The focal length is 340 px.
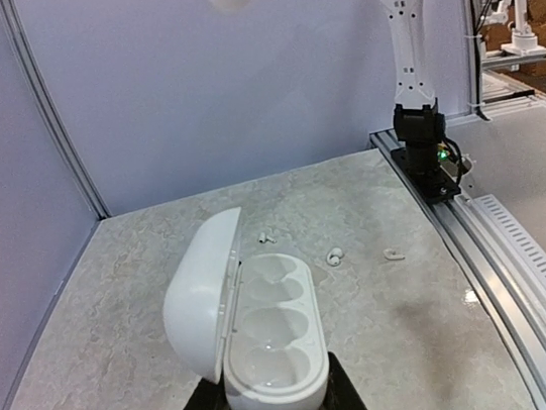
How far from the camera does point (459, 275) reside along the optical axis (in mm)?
402

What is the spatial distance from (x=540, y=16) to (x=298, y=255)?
416.7 cm

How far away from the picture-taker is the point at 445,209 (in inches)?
20.22

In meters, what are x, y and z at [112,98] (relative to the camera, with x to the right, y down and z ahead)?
(-0.376, -0.246, 0.717)

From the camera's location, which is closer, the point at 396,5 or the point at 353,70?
the point at 396,5

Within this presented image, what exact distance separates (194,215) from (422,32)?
1.811 ft

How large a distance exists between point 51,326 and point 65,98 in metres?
0.53

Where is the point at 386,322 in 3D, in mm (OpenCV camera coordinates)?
(136, 143, 386)

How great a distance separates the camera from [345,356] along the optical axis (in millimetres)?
364

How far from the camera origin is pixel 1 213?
522 millimetres

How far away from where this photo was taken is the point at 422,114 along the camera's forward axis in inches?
19.83

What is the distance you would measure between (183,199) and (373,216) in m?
0.44

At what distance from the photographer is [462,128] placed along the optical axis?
0.71m

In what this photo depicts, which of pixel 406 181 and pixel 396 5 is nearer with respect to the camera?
pixel 396 5

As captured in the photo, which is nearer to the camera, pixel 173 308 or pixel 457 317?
pixel 173 308

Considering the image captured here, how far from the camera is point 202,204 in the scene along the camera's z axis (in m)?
0.74

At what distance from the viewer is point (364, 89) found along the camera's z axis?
0.73 metres
